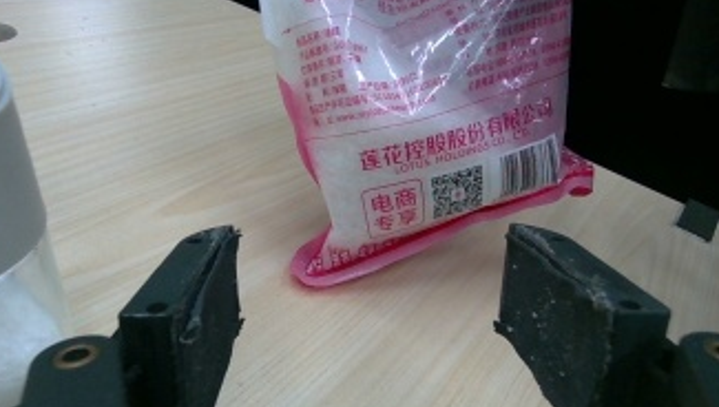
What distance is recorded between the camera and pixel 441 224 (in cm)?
22.3

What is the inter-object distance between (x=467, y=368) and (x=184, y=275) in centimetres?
14.5

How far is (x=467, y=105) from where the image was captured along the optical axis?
0.700 ft

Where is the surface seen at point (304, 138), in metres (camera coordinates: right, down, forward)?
(-0.024, -0.028, 0.205)

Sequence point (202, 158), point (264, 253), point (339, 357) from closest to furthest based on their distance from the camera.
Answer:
point (339, 357) < point (264, 253) < point (202, 158)

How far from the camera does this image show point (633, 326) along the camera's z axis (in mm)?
71

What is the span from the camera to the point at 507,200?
0.748ft

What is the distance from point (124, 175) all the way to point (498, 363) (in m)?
0.201

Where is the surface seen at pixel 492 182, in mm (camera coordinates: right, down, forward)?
(59, -9, 219)

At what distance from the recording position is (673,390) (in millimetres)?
67

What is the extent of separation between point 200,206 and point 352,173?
0.085 metres

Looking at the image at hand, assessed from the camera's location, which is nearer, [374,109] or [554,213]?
[374,109]

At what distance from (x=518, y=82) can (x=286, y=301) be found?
141mm

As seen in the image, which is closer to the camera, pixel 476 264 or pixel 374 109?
pixel 374 109

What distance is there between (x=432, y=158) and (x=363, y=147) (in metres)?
0.030

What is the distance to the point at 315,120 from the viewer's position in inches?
7.89

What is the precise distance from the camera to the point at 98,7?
1.424 ft

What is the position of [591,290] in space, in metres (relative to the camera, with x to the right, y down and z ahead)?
(0.037, 0.014, 0.077)

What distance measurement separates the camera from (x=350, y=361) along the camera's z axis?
0.597 ft

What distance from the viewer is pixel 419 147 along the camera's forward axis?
206 mm

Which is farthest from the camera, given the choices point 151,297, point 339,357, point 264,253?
point 264,253

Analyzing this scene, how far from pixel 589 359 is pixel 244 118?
27.9cm

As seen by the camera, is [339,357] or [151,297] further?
[339,357]
